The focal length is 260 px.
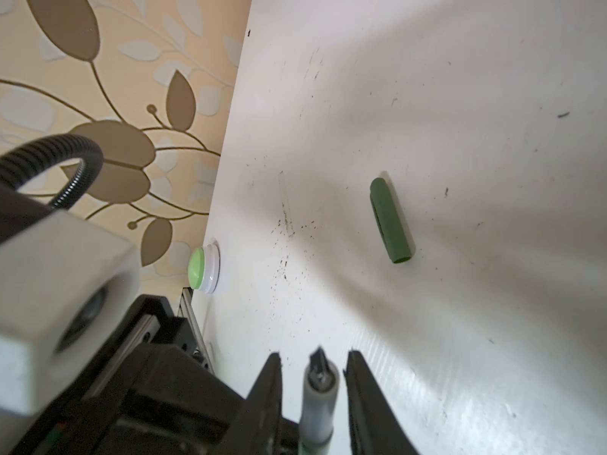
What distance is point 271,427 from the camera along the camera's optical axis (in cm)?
7.8

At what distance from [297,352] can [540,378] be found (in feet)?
0.615

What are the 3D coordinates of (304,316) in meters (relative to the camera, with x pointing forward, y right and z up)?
(0.250, 0.002, -0.080)

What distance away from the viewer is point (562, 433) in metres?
0.101

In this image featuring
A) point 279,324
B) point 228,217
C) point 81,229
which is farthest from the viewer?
point 228,217

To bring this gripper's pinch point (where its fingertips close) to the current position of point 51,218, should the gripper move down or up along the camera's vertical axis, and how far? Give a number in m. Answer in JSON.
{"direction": "up", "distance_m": 0.050}

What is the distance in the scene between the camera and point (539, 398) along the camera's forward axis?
0.108m

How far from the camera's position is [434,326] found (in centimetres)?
14.7

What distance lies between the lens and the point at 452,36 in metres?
0.157

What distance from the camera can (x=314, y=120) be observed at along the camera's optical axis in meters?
0.275

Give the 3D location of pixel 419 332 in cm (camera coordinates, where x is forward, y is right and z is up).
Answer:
(15.4, 7.1, -6.0)

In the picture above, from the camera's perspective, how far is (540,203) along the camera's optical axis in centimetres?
11.3

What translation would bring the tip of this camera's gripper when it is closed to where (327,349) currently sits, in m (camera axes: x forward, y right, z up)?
(0.123, 0.018, -0.049)

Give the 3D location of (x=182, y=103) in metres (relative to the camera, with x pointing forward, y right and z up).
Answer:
(0.555, -0.259, 0.250)

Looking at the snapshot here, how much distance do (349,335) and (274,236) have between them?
0.154m

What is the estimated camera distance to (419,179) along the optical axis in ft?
0.544

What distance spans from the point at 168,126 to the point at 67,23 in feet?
0.648

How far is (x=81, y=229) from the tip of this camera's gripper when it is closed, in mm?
80

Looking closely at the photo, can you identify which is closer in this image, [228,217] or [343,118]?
[343,118]

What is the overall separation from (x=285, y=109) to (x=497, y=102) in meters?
0.250

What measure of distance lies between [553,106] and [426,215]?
0.076m

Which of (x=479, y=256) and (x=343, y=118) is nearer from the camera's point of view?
(x=479, y=256)

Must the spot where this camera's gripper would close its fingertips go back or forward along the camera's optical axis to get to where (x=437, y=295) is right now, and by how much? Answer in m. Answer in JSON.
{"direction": "forward", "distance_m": 0.052}

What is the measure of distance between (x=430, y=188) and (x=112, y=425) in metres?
0.187

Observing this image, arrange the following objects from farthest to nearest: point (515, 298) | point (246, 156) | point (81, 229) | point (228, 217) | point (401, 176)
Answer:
point (228, 217), point (246, 156), point (401, 176), point (515, 298), point (81, 229)

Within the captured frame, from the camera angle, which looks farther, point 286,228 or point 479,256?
point 286,228

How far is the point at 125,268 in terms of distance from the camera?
0.068 metres
